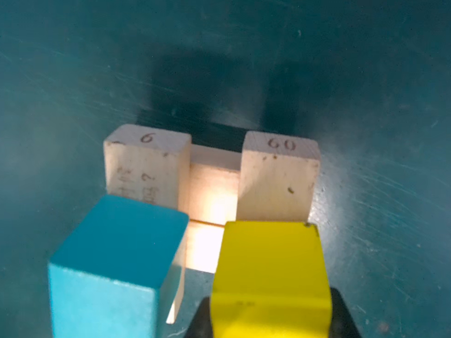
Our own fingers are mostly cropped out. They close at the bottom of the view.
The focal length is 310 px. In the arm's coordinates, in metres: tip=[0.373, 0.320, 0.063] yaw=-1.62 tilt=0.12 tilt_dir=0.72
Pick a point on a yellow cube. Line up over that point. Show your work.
Yellow cube: pixel (269, 300)
Going straight down, the gripper lands at: (254, 310)
Gap right in the image ≈ 0.005 m
Gap up in the image ≈ 0.018 m
Image right, in the arm's axes = (cos(yaw), sin(yaw)) = (cos(-1.62), sin(-1.62)) = (-0.049, -0.999)
Image up, in the arm's axes = (-sin(yaw), cos(yaw)) = (0.999, -0.049)
Move = gap right * image right + gap up * image up = 0.005 * (-0.049, -0.999) + 0.018 * (0.999, -0.049) = (0.018, -0.006) m
Goal = tip + move = (0.373, 0.320) + (0.018, -0.006) = (0.391, 0.314) m
Distance to move = sqrt(0.018^2 + (-0.006)^2) = 0.019 m
Lined up before moving (within 0.02 m)? 0.019 < 0.02, so yes
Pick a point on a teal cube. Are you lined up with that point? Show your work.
Teal cube: pixel (111, 277)
Going straight down, the gripper lands at: (254, 310)
Gap right in the image ≈ -0.035 m
Gap up in the image ≈ 0.020 m
Image right, in the arm's axes = (cos(yaw), sin(yaw)) = (cos(-1.62), sin(-1.62)) = (-0.049, -0.999)
Image up, in the arm's axes = (-sin(yaw), cos(yaw)) = (0.999, -0.049)
Move = gap right * image right + gap up * image up = -0.035 * (-0.049, -0.999) + 0.020 * (0.999, -0.049) = (0.022, 0.034) m
Goal = tip + move = (0.373, 0.320) + (0.022, 0.034) = (0.395, 0.354) m
Distance to move = sqrt(0.022^2 + 0.034^2) = 0.040 m
Lined up (within 0.02 m)? 0.040 >= 0.02, so no
